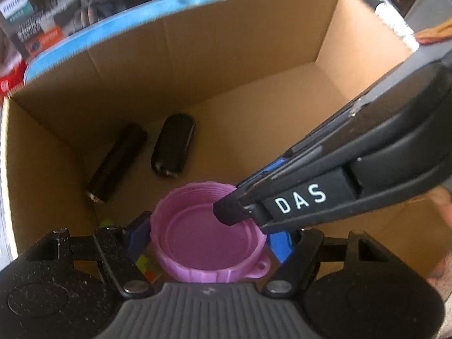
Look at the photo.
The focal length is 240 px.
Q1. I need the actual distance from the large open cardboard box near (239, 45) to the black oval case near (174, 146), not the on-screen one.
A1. 12 cm.

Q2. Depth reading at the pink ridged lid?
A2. 14 cm.

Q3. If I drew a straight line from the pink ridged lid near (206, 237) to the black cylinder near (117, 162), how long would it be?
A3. 12 cm.

